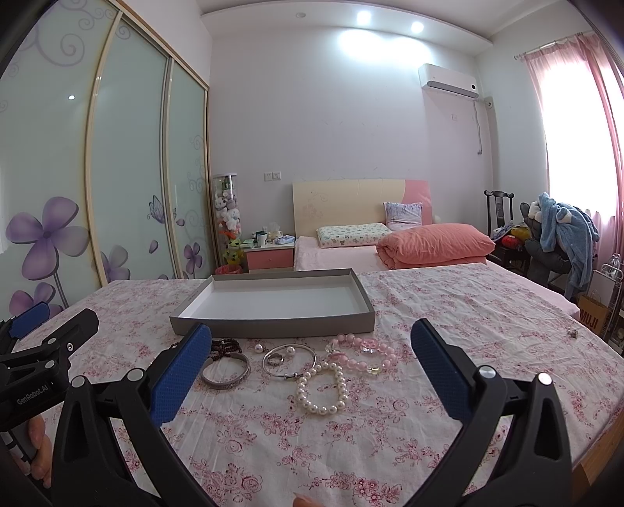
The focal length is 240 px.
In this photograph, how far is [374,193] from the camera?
2321 mm

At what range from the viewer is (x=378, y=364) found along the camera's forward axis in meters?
0.259

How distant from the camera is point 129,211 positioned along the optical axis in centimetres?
108.9

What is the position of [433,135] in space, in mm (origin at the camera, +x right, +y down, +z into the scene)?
(1380, -1341, 2244)

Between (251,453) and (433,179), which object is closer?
(251,453)

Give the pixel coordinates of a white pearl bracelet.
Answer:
(322, 388)

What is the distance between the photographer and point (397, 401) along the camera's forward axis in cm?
20.2

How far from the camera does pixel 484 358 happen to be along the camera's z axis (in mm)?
231

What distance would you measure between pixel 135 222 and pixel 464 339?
1.580 m

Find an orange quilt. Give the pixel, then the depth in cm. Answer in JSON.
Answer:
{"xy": [435, 244], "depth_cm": 123.6}

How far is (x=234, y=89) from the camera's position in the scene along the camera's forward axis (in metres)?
2.054

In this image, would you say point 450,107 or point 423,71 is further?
point 450,107

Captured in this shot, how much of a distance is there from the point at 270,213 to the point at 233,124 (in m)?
1.048

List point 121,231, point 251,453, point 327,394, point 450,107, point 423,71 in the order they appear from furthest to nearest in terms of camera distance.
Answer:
1. point 450,107
2. point 423,71
3. point 121,231
4. point 327,394
5. point 251,453

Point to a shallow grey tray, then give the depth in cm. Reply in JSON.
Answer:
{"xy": [273, 326], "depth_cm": 32.7}

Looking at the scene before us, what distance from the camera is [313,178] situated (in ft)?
7.673

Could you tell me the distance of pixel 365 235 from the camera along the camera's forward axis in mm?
1983

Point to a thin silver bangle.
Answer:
(289,361)

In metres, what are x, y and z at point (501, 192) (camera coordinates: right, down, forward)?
(2.051, -0.652, 1.942)

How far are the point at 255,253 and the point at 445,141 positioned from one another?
2.442m

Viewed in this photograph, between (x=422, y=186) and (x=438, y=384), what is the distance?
8.642 ft
